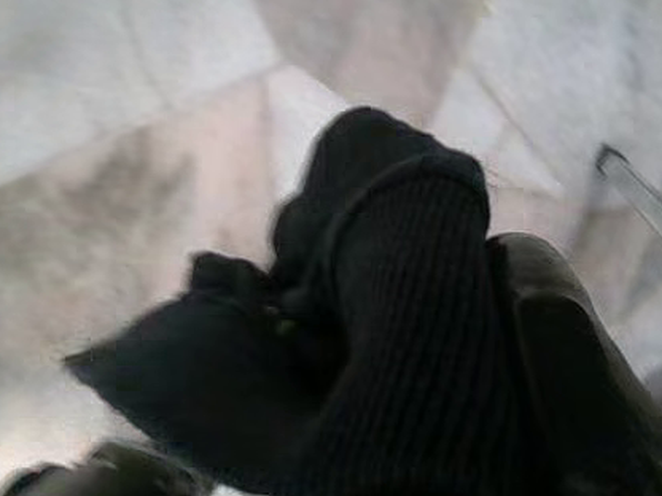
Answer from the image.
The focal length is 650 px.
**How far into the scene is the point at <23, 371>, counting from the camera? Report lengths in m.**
0.604 m

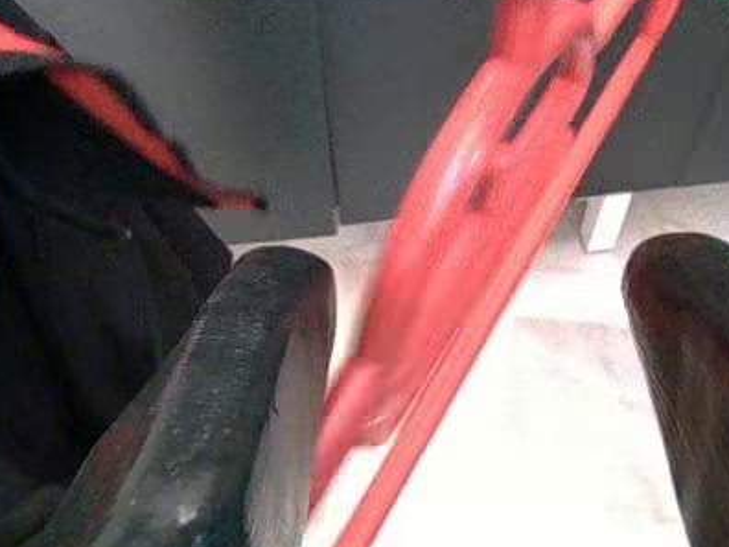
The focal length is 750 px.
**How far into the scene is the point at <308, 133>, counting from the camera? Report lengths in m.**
0.667 m

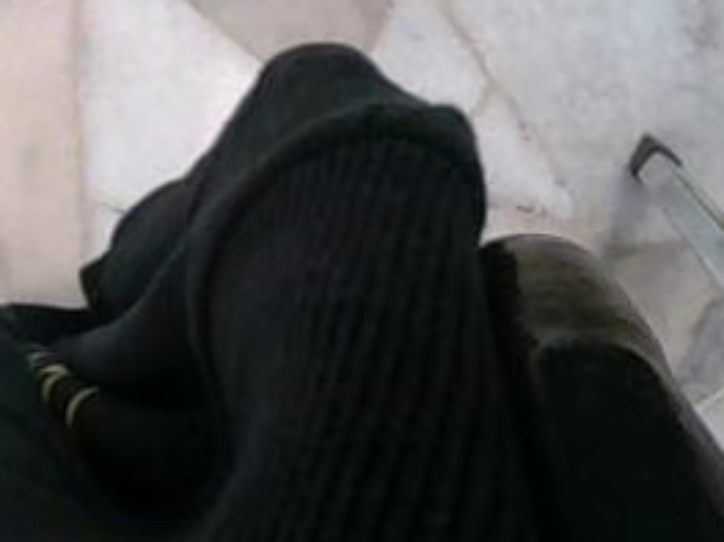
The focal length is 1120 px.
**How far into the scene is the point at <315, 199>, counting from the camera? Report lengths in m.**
0.070 m

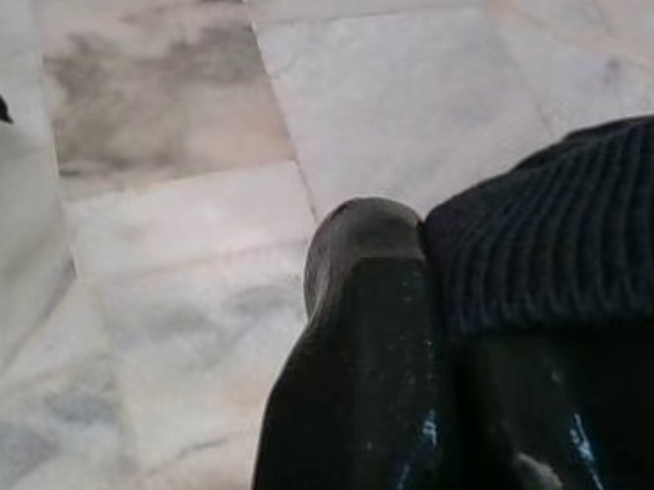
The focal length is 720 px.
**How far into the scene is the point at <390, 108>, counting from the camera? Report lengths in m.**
0.927 m

